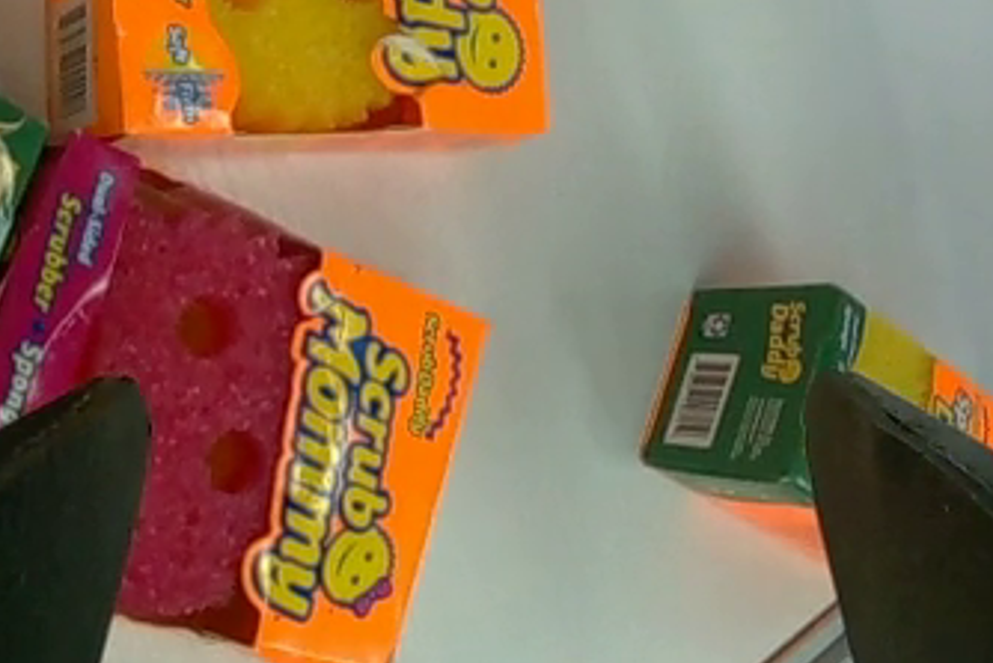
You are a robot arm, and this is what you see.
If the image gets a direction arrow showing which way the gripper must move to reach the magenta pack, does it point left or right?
left
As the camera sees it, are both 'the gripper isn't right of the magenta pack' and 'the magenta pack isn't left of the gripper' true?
no
